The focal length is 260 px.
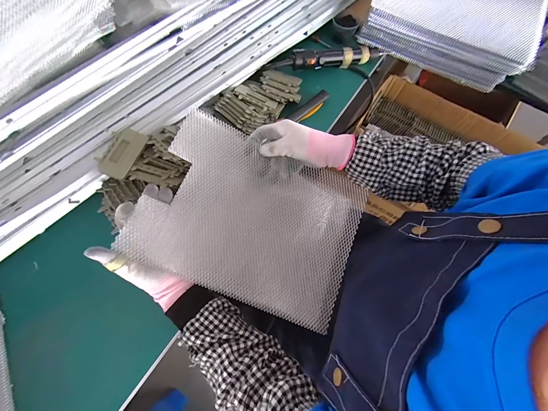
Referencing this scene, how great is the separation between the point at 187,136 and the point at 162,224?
0.147 metres

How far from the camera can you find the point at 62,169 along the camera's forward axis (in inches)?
16.27

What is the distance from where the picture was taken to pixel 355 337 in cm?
26.9

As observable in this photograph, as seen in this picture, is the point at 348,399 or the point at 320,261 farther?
the point at 320,261

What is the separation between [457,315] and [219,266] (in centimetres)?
30.3

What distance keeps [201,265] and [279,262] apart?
0.124 meters

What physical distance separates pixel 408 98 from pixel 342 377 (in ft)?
2.688

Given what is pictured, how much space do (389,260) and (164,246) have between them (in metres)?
0.304

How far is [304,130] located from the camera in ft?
1.383

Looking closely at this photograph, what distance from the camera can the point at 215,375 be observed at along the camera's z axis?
0.340m

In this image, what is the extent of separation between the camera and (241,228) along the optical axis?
1.381 ft

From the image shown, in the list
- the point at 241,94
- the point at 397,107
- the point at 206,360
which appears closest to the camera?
the point at 206,360

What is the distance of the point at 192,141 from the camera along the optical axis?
0.416 meters

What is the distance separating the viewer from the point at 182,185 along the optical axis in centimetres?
40.6

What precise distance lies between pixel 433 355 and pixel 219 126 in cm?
40.1

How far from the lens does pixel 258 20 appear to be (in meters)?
0.546

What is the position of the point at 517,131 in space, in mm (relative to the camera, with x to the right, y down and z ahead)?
(678, -207, 712)

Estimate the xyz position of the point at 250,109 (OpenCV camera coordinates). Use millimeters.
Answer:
(-46, -187, 500)

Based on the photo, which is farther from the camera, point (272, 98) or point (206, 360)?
point (272, 98)

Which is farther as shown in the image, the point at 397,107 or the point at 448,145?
the point at 397,107

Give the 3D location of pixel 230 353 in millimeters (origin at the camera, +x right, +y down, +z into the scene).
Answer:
(-57, 194, 336)

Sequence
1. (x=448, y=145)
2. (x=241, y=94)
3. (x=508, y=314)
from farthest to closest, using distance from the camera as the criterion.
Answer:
(x=241, y=94) > (x=448, y=145) > (x=508, y=314)

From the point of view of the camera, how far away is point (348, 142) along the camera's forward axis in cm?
40.9
